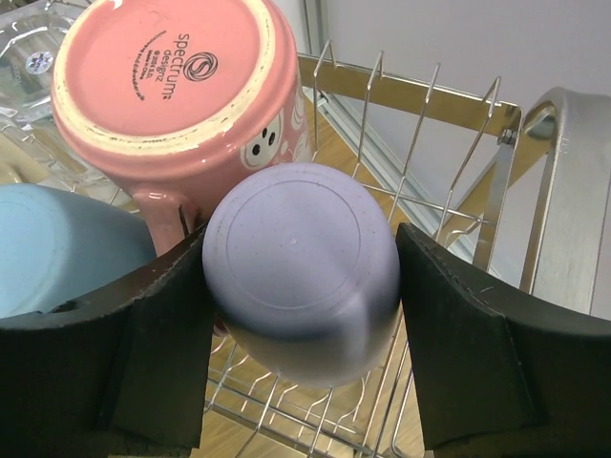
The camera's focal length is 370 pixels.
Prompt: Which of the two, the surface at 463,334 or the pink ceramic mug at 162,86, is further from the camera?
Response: Looking at the surface at 463,334 and the pink ceramic mug at 162,86, the one further back is the pink ceramic mug at 162,86.

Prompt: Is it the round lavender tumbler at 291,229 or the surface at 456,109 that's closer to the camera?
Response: Comparing the round lavender tumbler at 291,229 with the surface at 456,109, the nearer to the camera is the round lavender tumbler at 291,229.

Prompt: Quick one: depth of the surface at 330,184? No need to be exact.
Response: The camera is separated from the surface at 330,184 by 118 mm.

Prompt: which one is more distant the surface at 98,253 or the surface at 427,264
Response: Comparing the surface at 98,253 with the surface at 427,264, the object at greater depth is the surface at 98,253.

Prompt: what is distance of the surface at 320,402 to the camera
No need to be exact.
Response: From the viewpoint of this photo, the surface at 320,402 is 486 mm away.

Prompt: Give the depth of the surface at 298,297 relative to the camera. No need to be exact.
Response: From the lens, the surface at 298,297 is about 104 mm away.

